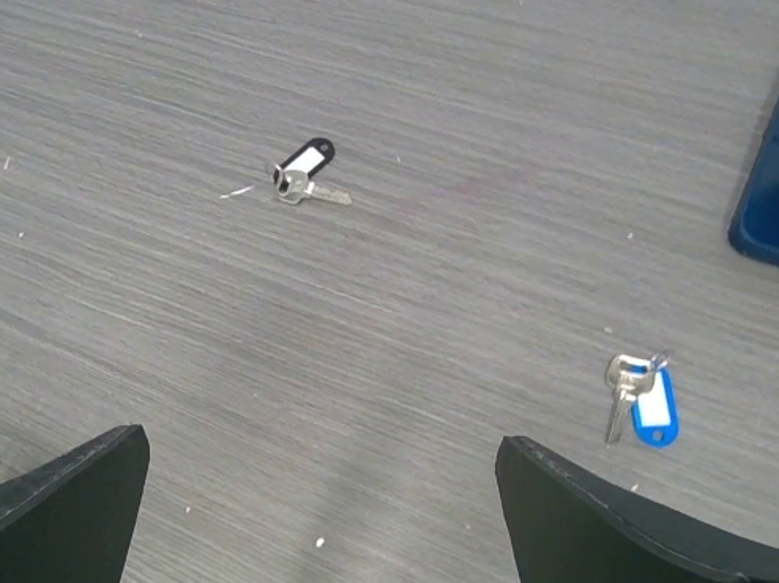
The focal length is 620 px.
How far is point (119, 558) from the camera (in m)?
0.135
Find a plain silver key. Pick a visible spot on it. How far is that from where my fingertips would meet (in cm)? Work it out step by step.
Where the fingertips would meet: at (317, 452), depth ≈ 14.9 cm
Plain silver key: at (629, 377), depth ≈ 34.4 cm
Forward = object depth - fingertip depth = 34.4 - 14.9 = 19.5 cm
Right of the fingertips ≈ 17.1 cm
Down from the fingertips ≈ -1.8 cm
Total distance = sqrt(forward^2 + right^2 + down^2) = sqrt(19.5^2 + 17.1^2 + (-1.8)^2) = 26.0 cm
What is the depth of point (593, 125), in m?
0.399
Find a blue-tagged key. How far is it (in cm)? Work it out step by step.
Location: (653, 413)
Opposite edges: (656, 358), (656, 446)
Apparent size = 446 - 358 = 88 px
Physical size ≈ 5.0 cm
Distance = focal length * physical size / apparent size = 620 * 5.0 / 88 = 35.2 cm
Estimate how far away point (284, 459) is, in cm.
36.1
